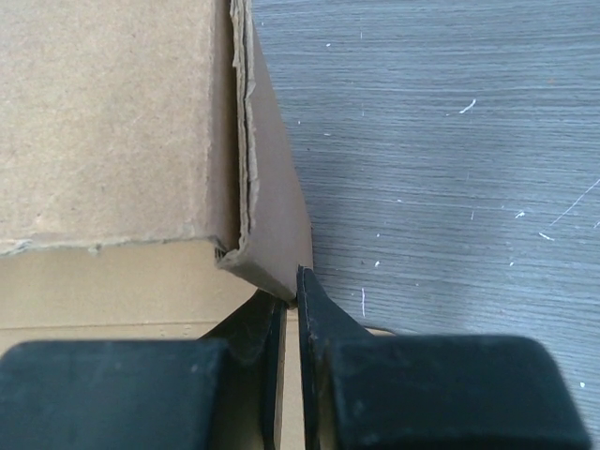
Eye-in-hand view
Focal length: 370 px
Q1. i need the depth for point <590, 168>
Report lengths in mm. Reply in plain English.
A1. I'd say 206mm.

Q2. Is point <520, 30> nearer than 490mm to the camera or not?
A2. yes

Q3. Quick one: depth of point <147, 131> in mm? Reply in plain English.
A3. Its depth is about 68mm.

Q4. Depth reading at point <85, 279> in mm? Reply in plain English.
A4. Around 264mm.

Q5. How far away does point <445, 93> sit from the point where this was shot in mm? Reply in plain English.
A5. That's 229mm.

Q6. Is point <359, 344> nearer than 19mm to the camera or not?
A6. no

Q7. In this photo, does point <93, 325> lie less than 600mm from the point the shot was taken from?
A7. yes

